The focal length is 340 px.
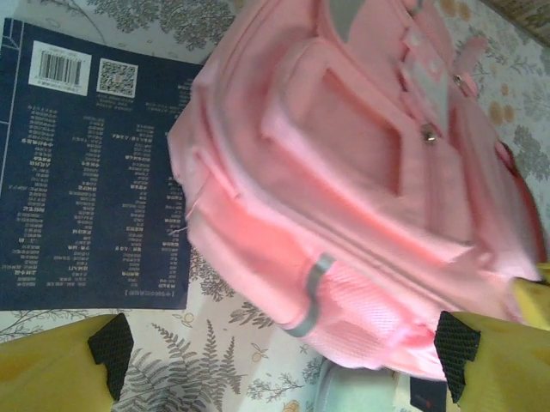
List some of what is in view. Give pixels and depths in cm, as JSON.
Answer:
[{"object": "navy book", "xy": [87, 172], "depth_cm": 22.6}]

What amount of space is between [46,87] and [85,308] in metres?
0.15

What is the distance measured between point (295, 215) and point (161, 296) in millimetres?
128

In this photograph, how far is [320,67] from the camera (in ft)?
0.69

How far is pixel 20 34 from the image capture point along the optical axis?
216 millimetres

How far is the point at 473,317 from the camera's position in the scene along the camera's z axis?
3.33 inches

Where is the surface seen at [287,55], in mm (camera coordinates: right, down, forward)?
(6, -92, 203)

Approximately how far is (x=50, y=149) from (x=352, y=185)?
0.640ft

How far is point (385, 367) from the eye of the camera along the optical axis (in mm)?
330

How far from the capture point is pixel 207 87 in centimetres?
18.8

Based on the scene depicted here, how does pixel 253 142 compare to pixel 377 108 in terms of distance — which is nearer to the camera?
pixel 253 142

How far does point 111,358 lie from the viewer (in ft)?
0.28

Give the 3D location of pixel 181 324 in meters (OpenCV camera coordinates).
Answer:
(-0.076, 0.093, 0.264)

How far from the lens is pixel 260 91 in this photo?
195 millimetres

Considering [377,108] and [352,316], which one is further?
[377,108]

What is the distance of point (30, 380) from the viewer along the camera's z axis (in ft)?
0.20

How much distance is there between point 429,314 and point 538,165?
0.54 m

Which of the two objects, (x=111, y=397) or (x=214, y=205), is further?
(x=214, y=205)
